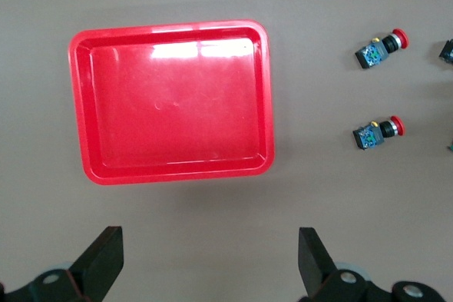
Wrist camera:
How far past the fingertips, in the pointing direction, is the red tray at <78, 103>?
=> The along-axis distance from the fingertips to the red tray at <78, 103> works out to 13.5 inches.
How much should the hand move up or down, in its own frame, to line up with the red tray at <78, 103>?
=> For the arm to point straight at the red tray at <78, 103>, its up/down shift in the gripper's frame is 2.4 inches up.
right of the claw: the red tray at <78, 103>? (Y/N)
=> N
